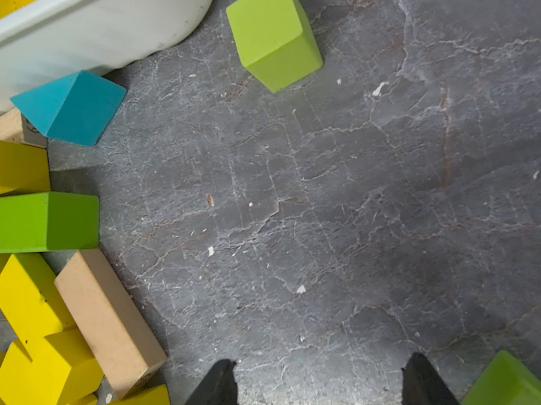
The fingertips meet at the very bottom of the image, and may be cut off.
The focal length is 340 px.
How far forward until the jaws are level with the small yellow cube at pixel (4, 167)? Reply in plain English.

Roughly 11.7 cm ahead of the tips.

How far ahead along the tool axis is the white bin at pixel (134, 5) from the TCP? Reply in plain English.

Looks like 10.8 cm.

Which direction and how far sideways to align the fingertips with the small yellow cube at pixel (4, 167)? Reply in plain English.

That's 18.2 cm to the left.

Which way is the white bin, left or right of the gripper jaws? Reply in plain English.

Left for the white bin.

